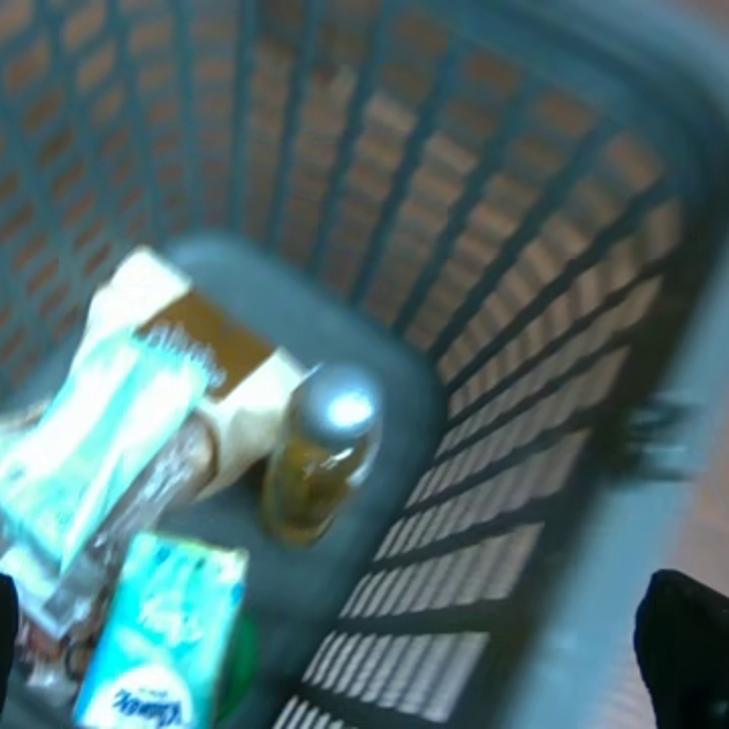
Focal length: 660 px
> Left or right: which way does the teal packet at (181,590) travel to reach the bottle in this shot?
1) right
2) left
1) right
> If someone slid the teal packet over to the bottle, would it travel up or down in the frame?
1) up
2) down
1) up
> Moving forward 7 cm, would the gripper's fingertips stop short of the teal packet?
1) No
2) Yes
2) Yes
